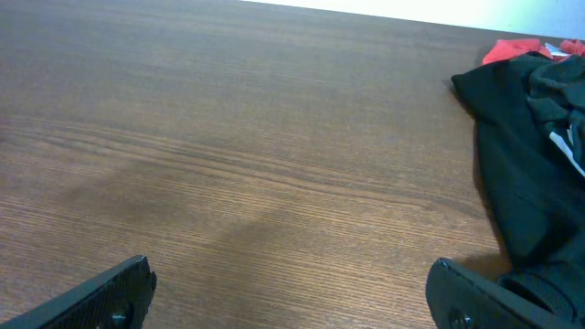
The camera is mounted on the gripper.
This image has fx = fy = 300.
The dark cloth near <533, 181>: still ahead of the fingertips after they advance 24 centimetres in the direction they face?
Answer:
No.
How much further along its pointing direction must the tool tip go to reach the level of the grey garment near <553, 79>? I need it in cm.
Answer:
Counting only the direction the gripper points, the grey garment near <553, 79> is ahead of the jaw tips by 28.0 centimetres.
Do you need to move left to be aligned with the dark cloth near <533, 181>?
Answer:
No.
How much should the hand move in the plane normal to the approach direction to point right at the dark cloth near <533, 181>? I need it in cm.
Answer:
In the gripper frame, pointing the fingers straight at the dark cloth near <533, 181> calls for a shift of 21.9 centimetres right and 5.4 centimetres down.
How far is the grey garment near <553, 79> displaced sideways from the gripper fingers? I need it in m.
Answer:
I need to move sideways to line up with the grey garment near <553, 79>, and the move is 0.303 metres right.
